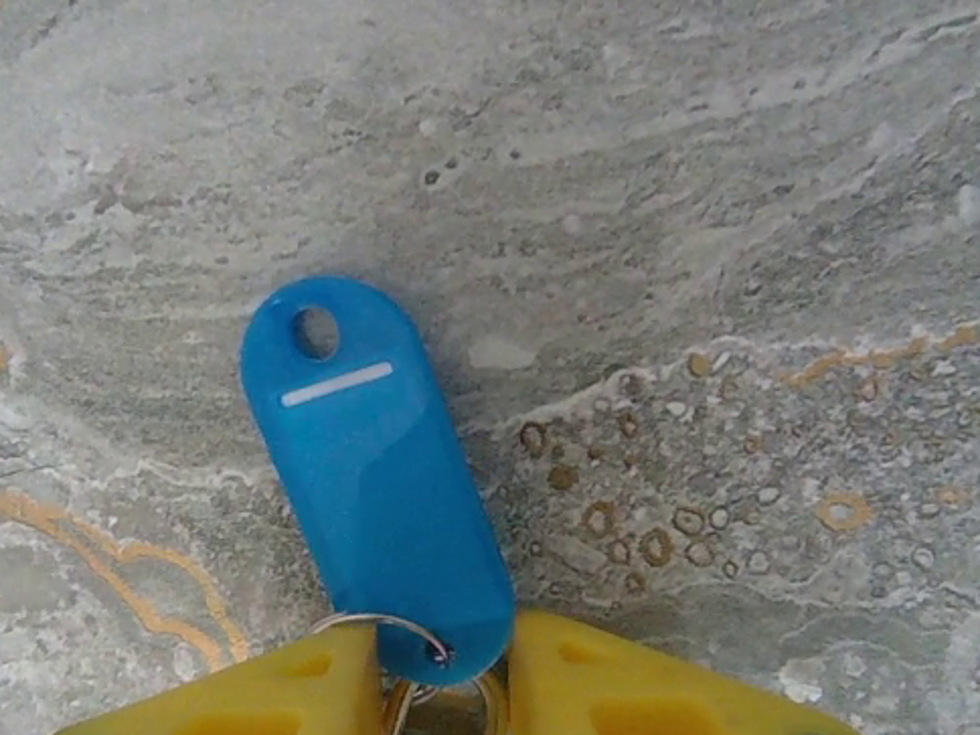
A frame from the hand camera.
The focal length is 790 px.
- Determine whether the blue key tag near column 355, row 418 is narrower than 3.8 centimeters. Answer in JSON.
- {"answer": true}
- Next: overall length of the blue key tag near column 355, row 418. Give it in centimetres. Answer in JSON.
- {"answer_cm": 4.8}
